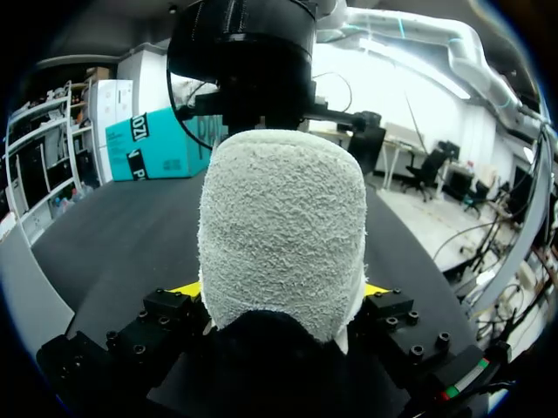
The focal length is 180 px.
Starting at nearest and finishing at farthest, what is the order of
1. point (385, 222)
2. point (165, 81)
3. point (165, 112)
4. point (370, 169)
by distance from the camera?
1. point (385, 222)
2. point (165, 112)
3. point (370, 169)
4. point (165, 81)

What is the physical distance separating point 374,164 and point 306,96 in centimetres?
236.6

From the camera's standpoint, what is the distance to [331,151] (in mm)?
57

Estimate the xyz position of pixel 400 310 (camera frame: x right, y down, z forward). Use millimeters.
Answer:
(53, 43, 60)

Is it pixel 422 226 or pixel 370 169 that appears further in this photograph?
pixel 370 169

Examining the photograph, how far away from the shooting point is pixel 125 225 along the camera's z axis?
0.632 feet

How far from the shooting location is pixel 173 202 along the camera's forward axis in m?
0.26

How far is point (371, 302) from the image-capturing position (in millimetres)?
68

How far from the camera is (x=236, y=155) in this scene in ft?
0.19

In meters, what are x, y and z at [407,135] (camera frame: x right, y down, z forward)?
(2.442, -1.521, 2.688)

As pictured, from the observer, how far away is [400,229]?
0.740ft

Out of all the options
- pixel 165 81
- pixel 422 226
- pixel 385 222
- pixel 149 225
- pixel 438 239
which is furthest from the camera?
pixel 165 81

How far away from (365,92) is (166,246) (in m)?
3.53

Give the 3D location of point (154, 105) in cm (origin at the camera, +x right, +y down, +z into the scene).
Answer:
(-234.6, -202.6, 238.6)

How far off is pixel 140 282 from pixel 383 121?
144.37 inches

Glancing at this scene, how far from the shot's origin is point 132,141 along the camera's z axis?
301 mm

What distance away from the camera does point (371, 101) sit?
2.51 metres

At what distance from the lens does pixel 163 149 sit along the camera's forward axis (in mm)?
318

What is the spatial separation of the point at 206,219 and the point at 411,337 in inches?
3.46

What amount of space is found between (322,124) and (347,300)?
3088mm

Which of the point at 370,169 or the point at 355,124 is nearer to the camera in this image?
the point at 355,124

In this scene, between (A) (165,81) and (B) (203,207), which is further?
(A) (165,81)

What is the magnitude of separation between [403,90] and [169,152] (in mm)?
3931
